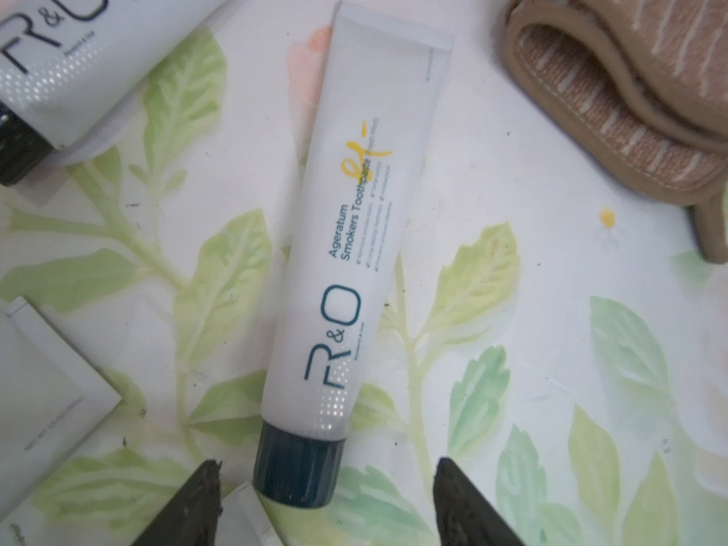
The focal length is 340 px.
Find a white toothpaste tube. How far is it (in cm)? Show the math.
Position in the image: (389, 57)
Endpoints: (292, 247), (392, 271)
Span in pixels = sqrt((392 - 292)**2 + (271 - 247)**2) = 103 px
True span ~ 3.6 cm
Depth = focal length * true span / span in pixels = 340 * 3.6 / 103 = 11.9 cm
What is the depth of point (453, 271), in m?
0.133
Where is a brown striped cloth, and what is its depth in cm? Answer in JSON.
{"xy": [666, 82], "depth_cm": 12.7}
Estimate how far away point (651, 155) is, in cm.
13.8
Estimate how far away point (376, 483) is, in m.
0.123
